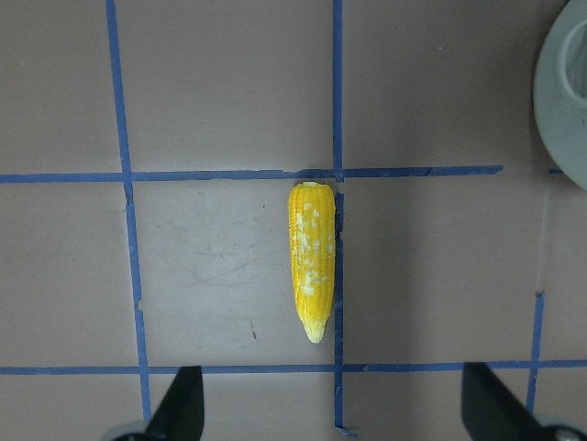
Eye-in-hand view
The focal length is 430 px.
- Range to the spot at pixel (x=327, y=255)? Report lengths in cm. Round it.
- About 45 centimeters.
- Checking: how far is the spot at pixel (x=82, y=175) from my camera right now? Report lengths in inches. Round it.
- Depth: 19 inches.
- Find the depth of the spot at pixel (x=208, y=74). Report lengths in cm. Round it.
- Roughly 46 centimeters from the viewpoint.
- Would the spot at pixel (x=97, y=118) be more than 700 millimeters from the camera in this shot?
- no
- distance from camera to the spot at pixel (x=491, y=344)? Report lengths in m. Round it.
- Looks like 0.51 meters.
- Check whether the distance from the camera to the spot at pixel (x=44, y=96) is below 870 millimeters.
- yes
